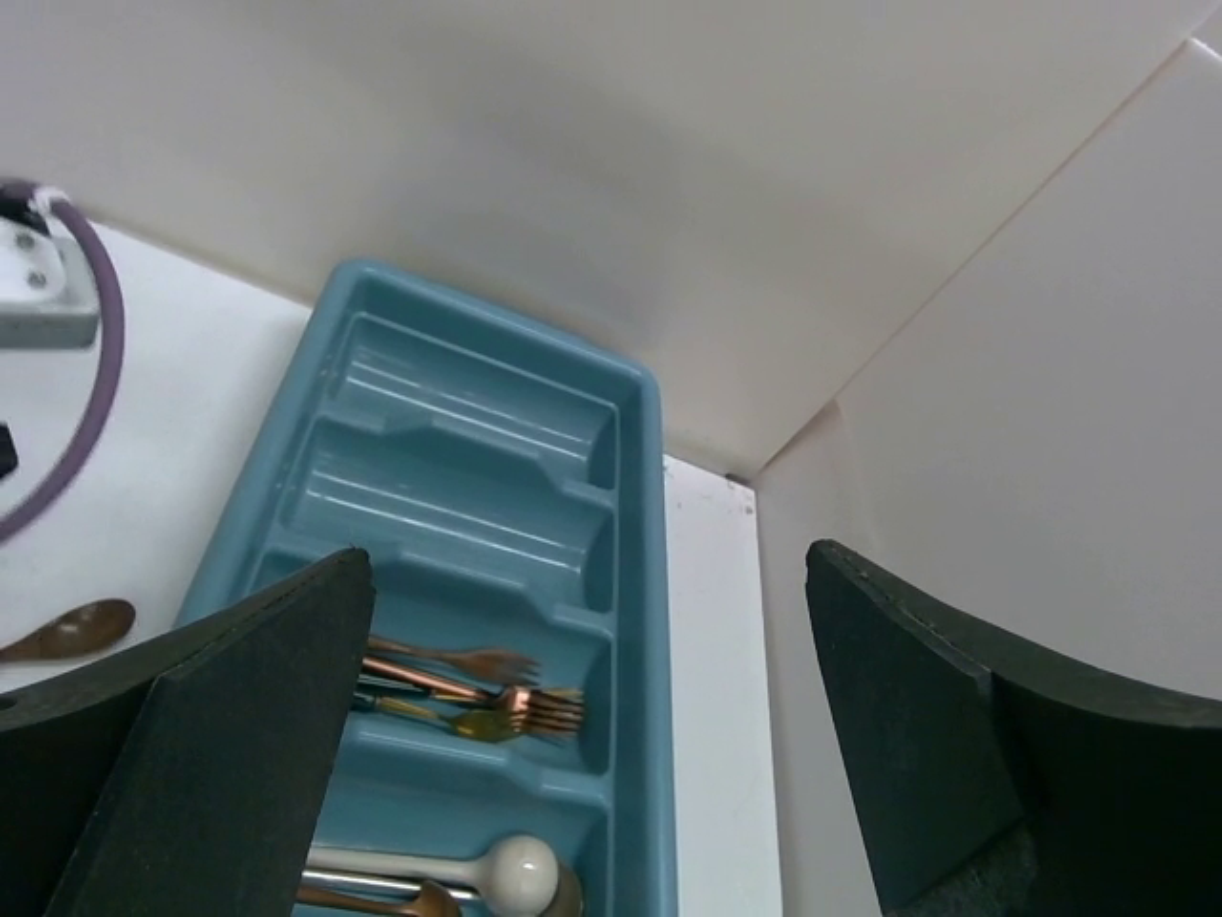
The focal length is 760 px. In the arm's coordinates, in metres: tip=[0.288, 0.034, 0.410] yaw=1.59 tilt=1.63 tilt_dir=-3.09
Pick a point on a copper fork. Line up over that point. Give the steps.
Copper fork: at (541, 711)
Going straight down, the gripper lands: below the picture
Gap right in the picture ≈ 0.121 m
Gap up in the picture ≈ 0.151 m
Picture right, in the arm's axes = (cos(yaw), sin(yaw)) = (cos(1.59), sin(1.59)) = (-0.019, 1.000)
Picture up, in the arm's axes = (-sin(yaw), cos(yaw)) = (-1.000, -0.019)
Move = gap right · picture right + gap up · picture up = 0.121 · (-0.019, 1.000) + 0.151 · (-1.000, -0.019) = (-0.153, 0.118) m
Target = tip + move = (0.288, 0.034) + (-0.153, 0.118) = (0.135, 0.152) m
Distance to move = √((-0.153)² + 0.118²) = 0.193 m
Lined up before the move (within 0.02 m)? 0.193 ≥ 0.02, so no
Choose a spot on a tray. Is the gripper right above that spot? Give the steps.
Tray: at (451, 438)
Going straight down, the gripper lands: below the picture
Gap right in the picture ≈ 0.014 m
Gap up in the picture ≈ 0.322 m
Picture right, in the arm's axes = (cos(yaw), sin(yaw)) = (cos(1.59), sin(1.59)) = (-0.019, 1.000)
Picture up, in the arm's axes = (-sin(yaw), cos(yaw)) = (-1.000, -0.019)
Move = gap right · picture right + gap up · picture up = 0.014 · (-0.019, 1.000) + 0.322 · (-1.000, -0.019) = (-0.322, 0.008) m
Target = tip + move = (0.288, 0.034) + (-0.322, 0.008) = (-0.034, 0.042) m
Distance to move = √((-0.322)² + 0.008²) = 0.322 m
Lined up (within 0.02 m)? 0.322 ≥ 0.02, so no
